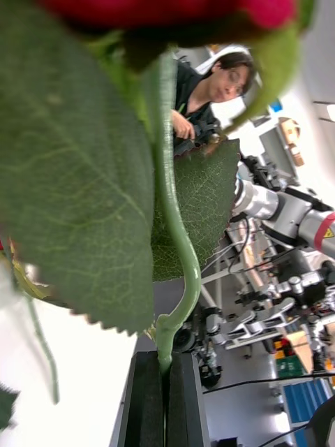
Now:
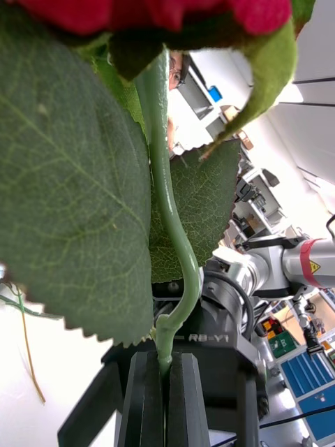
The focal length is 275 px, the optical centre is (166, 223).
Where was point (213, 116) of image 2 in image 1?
[269, 126]
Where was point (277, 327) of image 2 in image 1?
[287, 349]
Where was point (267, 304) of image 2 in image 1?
[282, 320]
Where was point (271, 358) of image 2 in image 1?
[275, 378]
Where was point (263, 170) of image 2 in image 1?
[309, 189]
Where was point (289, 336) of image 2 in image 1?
[298, 361]
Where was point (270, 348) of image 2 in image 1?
[276, 367]
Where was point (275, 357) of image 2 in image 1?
[279, 378]
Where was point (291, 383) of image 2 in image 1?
[289, 407]
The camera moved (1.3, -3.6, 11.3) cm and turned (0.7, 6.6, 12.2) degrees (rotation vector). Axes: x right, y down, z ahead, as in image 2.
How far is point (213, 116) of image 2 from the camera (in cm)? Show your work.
Same point in image 1: (269, 126)
Lens distortion: small
Without the rotation = (269, 126) rotated by (-0.7, -6.6, -12.2) degrees = (213, 117)
Shift in y = 117 − 116 = 1 px, too small to triangulate
Depth by eye ≈ 507.0 cm
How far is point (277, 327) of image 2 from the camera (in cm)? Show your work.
Same point in image 1: (287, 349)
Lens distortion: small
Without the rotation = (287, 349) rotated by (-0.7, -6.6, -12.2) degrees = (274, 323)
Shift in y = 323 − 327 = -4 px, too small to triangulate
Depth by eye ≈ 479.4 cm
